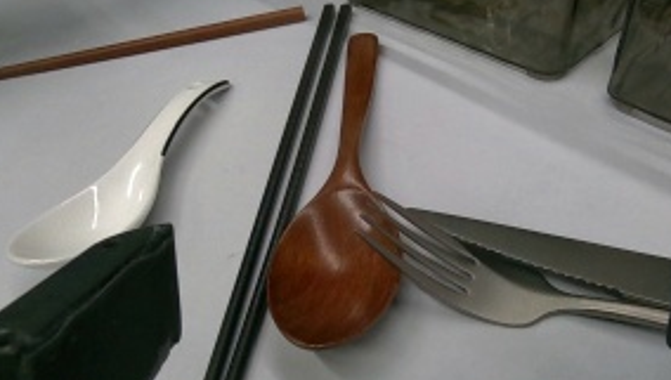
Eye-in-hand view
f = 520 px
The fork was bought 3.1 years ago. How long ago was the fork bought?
The fork was bought 3.1 years ago.
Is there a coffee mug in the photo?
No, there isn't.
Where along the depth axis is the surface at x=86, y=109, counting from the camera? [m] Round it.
Looks like 0.28 metres.
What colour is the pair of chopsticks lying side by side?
The pair of chopsticks is black.
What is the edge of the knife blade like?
The edge of the knife blade is serrated, with a row of small teeth.
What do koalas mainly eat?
Koalas mainly eat eucalyptus leaves.
